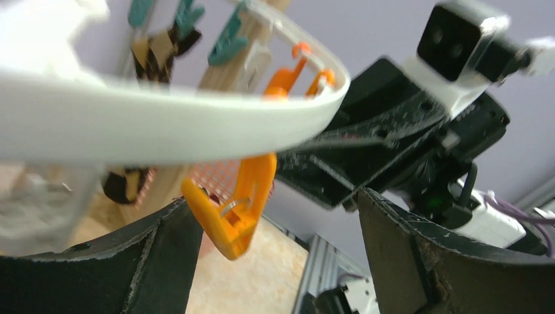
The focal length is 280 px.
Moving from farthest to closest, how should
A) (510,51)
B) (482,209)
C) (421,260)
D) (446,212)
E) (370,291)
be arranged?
(370,291) > (482,209) > (446,212) > (510,51) > (421,260)

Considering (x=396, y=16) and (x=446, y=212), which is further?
(x=396, y=16)

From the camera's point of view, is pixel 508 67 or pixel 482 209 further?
pixel 482 209

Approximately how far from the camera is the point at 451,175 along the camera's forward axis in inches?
10.23

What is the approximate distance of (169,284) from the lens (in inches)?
3.86

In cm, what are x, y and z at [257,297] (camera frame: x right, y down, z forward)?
(-5.2, 29.3, 58.7)

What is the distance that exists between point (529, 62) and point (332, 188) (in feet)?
0.481

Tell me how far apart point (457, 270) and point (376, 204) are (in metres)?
0.056

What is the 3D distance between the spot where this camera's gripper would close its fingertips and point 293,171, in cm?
3.3

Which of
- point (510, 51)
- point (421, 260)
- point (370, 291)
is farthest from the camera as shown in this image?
point (370, 291)

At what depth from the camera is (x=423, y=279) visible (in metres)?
0.081

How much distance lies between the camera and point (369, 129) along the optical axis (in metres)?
0.179

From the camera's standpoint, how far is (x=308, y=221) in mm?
844

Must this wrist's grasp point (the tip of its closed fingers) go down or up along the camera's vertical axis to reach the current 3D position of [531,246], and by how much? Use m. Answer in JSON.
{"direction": "down", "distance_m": 0.109}

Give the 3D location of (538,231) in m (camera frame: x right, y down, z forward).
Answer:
(0.370, 0.107, 0.403)

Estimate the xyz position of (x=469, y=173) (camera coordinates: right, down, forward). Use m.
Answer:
(0.175, 0.015, 0.261)

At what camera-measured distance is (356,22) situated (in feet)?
2.003

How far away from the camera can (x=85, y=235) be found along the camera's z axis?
0.487 metres

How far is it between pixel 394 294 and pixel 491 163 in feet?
2.258

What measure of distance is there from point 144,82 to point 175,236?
0.887 feet

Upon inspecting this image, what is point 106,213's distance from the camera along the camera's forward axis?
1.747ft

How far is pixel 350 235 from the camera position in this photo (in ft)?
2.704

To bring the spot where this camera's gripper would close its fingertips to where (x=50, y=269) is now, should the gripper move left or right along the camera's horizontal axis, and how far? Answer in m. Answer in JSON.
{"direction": "left", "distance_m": 0.040}

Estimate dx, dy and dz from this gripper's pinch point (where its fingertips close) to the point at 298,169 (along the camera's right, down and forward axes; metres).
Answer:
(0.010, -0.012, 0.031)

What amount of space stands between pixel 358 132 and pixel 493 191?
0.658 metres

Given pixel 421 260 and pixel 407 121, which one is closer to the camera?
pixel 421 260

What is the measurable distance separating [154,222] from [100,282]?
35 mm
